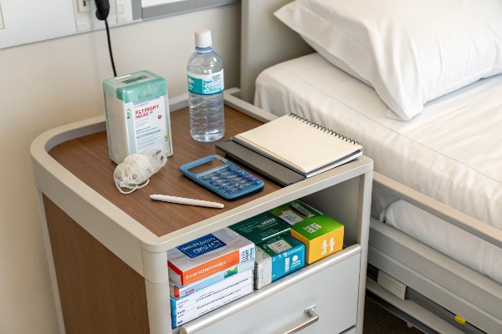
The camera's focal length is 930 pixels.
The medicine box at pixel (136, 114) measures 0.11 m across.
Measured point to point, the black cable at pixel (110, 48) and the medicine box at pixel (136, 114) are 0.30 m apart.
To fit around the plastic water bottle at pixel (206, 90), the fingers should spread 0.06 m.
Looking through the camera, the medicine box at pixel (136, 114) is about 1.58 m away.
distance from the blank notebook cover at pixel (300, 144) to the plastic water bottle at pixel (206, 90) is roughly 0.20 m
